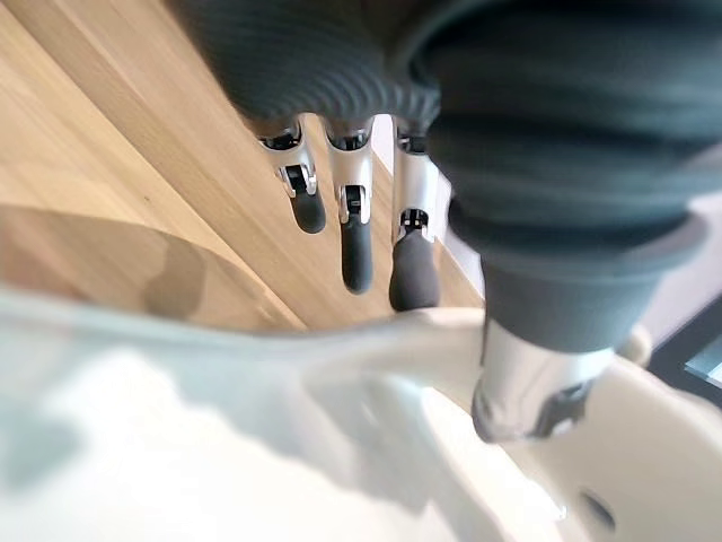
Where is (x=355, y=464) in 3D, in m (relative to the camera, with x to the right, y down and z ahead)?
(-0.005, 0.058, 0.109)

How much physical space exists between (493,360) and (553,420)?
0.72 inches

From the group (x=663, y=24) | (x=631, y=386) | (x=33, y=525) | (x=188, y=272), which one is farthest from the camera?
(x=188, y=272)

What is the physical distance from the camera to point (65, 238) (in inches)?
4.76

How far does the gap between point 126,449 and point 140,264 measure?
0.235 feet

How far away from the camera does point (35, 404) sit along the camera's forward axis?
8.5cm

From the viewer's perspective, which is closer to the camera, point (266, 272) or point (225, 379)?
point (225, 379)

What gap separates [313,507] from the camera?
0.083m

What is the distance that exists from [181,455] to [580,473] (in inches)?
4.87

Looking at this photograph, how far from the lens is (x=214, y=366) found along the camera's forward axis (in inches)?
3.94

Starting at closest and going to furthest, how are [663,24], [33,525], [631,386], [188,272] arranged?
[663,24] < [33,525] < [631,386] < [188,272]

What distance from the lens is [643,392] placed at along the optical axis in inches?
3.88

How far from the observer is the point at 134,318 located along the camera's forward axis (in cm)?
9.5

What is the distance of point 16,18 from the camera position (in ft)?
0.364

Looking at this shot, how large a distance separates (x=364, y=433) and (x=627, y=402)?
0.261 feet

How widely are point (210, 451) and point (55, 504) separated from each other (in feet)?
0.114

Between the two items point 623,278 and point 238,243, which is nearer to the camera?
point 623,278

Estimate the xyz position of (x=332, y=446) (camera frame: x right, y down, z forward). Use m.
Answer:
(-0.012, 0.052, 0.107)

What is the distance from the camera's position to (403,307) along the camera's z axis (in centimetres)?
11.4

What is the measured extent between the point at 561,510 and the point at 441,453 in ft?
0.166

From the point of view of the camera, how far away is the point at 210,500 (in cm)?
8.1

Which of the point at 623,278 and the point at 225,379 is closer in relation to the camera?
the point at 623,278

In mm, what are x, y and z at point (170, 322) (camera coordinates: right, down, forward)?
(-68, 14, 115)
